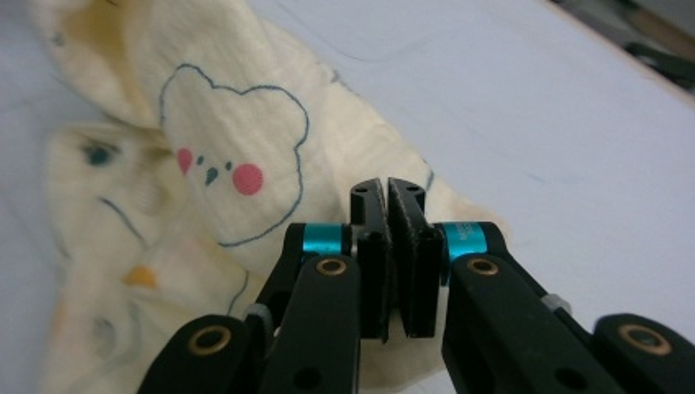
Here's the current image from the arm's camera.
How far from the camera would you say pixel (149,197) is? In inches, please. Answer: 5.0
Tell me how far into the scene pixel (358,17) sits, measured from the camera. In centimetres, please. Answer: 24.9
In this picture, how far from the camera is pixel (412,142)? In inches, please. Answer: 7.8
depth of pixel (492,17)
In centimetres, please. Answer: 29.5
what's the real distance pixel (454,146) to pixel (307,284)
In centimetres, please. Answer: 16.1
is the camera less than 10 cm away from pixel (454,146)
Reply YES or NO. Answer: NO
